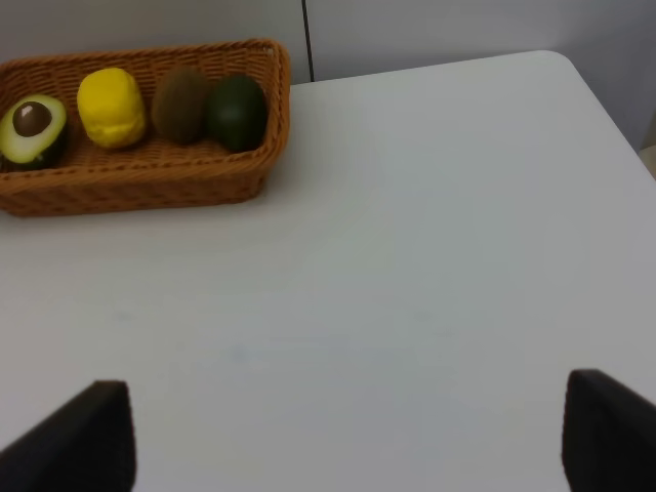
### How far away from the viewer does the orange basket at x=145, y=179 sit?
Estimated at 49.1 cm.

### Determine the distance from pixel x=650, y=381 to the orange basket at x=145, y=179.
Around 39.0 cm, point to point.

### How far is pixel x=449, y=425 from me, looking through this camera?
Estimated at 39.4 cm.

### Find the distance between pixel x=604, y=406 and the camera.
10.9 cm from the camera.

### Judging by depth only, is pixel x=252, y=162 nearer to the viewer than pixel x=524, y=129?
Yes

